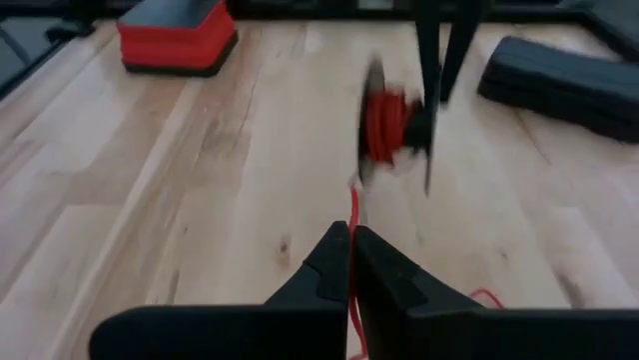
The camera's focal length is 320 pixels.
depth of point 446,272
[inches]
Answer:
The camera is 8.5 inches from point 446,272.
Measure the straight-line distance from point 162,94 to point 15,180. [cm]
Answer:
approx 15.0 centimetres
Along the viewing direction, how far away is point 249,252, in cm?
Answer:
Roughly 22.4 centimetres from the viewpoint.
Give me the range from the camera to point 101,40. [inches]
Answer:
17.1 inches from the camera.
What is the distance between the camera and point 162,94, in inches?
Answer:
I'd estimate 13.8 inches.
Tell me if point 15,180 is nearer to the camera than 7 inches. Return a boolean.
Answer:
False
